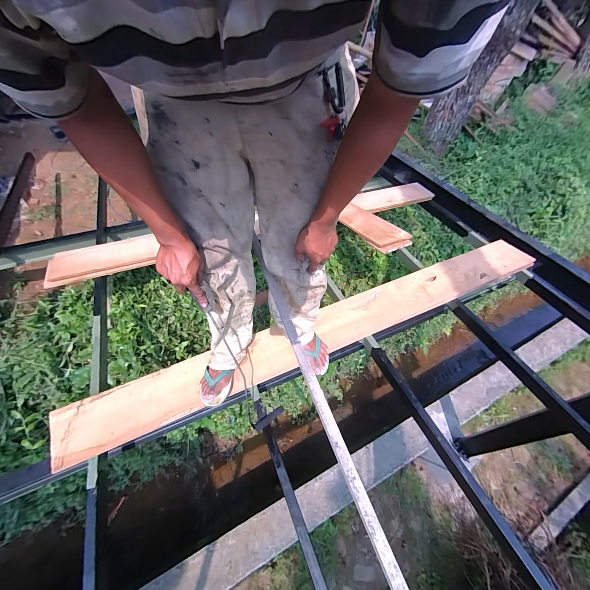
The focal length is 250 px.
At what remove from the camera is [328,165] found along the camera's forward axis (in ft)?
1.63

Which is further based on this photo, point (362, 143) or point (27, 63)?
point (362, 143)

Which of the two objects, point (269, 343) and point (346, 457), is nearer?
point (346, 457)

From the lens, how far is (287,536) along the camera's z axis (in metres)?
2.10

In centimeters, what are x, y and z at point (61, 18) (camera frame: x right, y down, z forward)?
(-15.5, -18.3, 16.8)

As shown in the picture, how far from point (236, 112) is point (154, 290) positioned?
1.31 meters

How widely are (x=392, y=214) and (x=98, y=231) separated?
2018 mm

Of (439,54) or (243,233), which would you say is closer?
(439,54)

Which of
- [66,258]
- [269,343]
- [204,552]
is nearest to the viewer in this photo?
[269,343]

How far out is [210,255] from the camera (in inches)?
24.15

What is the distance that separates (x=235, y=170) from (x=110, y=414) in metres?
0.83

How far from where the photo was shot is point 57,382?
134.5 centimetres

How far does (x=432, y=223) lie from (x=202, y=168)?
2183 mm

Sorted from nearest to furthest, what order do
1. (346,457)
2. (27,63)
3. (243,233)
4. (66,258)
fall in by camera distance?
1. (27,63)
2. (346,457)
3. (243,233)
4. (66,258)

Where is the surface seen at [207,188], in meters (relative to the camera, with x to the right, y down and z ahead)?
(-0.171, -0.209, 0.497)

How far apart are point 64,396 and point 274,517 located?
189.7 cm

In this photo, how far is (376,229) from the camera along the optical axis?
4.272 feet

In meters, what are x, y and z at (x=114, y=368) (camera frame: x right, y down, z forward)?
(-0.911, 0.372, 1.285)

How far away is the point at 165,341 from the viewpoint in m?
1.41

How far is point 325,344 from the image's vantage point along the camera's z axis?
98.8cm

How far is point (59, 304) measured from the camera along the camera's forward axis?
1.48 m

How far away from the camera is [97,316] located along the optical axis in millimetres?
1055

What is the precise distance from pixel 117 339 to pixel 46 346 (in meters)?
0.41
